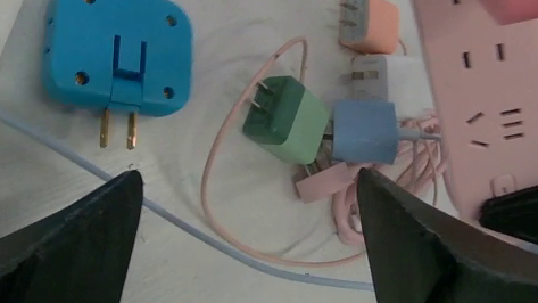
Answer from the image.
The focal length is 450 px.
**Question:** Assuming x increases rightward, does the pink power strip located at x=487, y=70 have a larger x-coordinate than the image's centre pixel? Format: JSON
**Answer:** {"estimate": "yes"}

**Question:** If I'm looking into the lens and want the pink power strip moved next to the blue plug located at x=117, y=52, do I move it to my left or right? Format: JSON
**Answer:** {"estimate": "right"}

**Question:** Suppose another picture is butted against this photo's right edge. Is the blue plug nearer that shared border than the opposite edge? Format: JSON
**Answer:** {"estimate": "no"}

